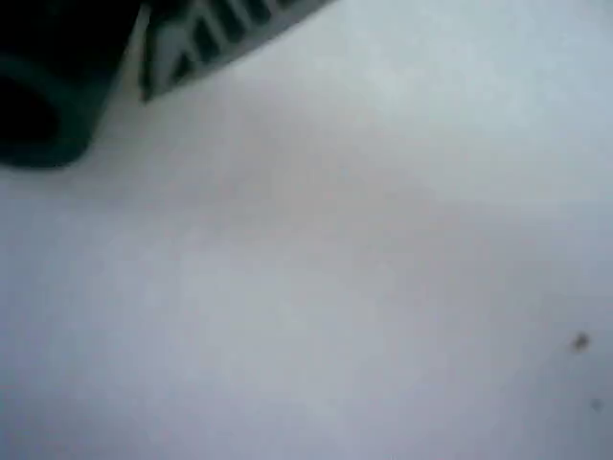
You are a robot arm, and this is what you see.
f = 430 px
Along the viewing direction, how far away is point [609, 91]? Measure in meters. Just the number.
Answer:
0.045
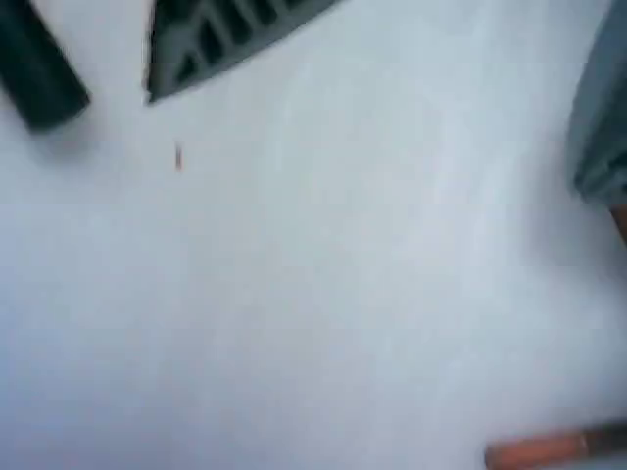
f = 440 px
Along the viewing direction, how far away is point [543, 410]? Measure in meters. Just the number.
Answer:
0.197
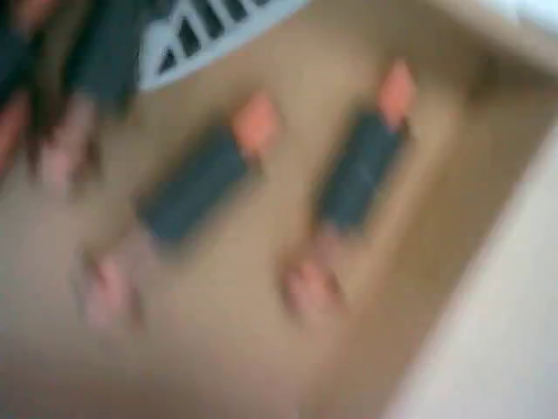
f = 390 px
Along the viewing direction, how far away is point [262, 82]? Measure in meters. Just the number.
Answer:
0.144
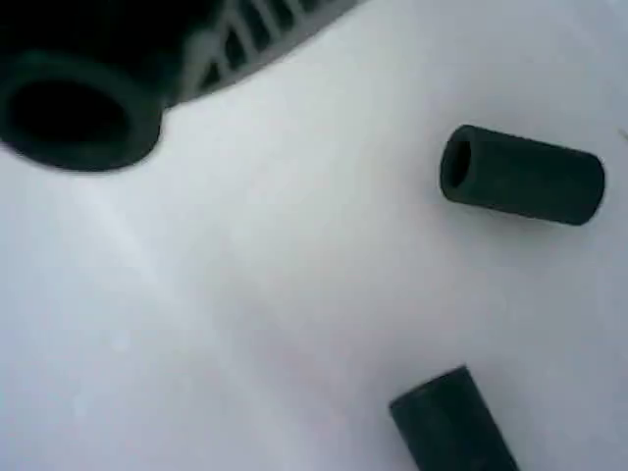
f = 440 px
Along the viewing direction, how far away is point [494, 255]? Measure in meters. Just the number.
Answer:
0.123
